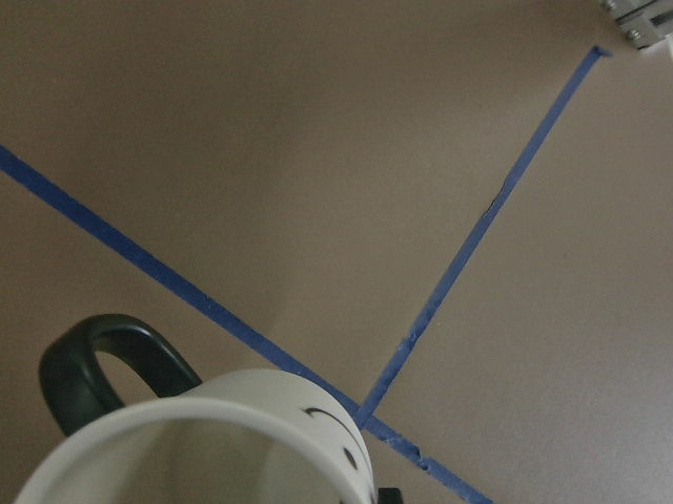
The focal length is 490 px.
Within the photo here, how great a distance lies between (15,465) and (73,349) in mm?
165

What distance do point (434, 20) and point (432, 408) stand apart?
0.263 metres

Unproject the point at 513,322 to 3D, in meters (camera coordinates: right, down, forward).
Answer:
(0.127, 0.049, 0.350)

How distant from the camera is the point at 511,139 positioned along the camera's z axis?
35.2cm

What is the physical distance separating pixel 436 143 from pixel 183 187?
0.552 feet

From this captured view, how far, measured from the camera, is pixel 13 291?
0.243m

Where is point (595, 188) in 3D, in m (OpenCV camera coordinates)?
(0.201, -0.051, 0.379)

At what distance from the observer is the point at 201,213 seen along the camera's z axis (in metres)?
0.276

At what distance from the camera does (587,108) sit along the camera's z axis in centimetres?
37.8

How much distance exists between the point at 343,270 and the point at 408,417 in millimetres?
107

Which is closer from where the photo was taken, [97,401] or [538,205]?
[97,401]

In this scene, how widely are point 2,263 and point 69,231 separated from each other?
1.34 inches

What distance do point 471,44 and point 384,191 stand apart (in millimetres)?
127

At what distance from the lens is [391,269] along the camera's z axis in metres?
0.317

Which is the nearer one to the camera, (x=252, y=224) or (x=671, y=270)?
(x=252, y=224)

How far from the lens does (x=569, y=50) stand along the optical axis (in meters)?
0.373

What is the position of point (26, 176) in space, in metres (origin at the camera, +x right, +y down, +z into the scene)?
(-0.157, -0.039, 0.246)

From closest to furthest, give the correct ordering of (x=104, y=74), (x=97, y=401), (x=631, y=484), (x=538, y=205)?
(x=97, y=401), (x=104, y=74), (x=538, y=205), (x=631, y=484)

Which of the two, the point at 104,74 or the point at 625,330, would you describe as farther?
the point at 625,330

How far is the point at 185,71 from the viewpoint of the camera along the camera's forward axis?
27.4 cm

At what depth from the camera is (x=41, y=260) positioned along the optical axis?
0.248m

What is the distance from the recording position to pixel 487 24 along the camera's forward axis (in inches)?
13.66

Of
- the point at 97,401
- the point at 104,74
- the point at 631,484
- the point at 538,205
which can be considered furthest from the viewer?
the point at 631,484
